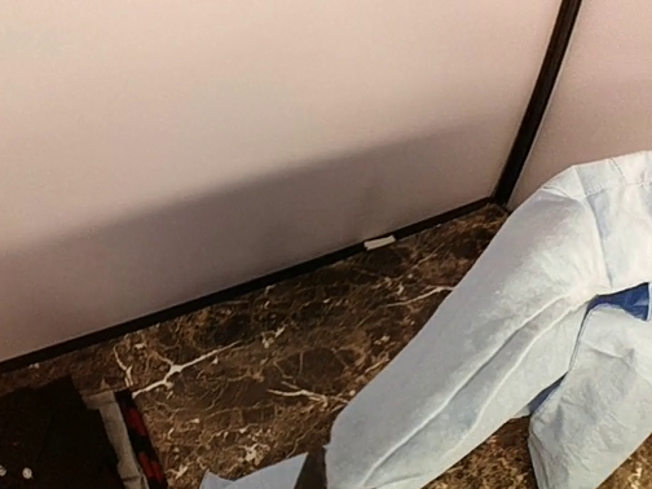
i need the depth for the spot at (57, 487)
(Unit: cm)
35.8 centimeters
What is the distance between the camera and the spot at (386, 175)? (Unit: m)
0.751 meters
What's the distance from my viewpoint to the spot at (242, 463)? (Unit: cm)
49.1 centimeters
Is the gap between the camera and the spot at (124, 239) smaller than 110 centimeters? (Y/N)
Y
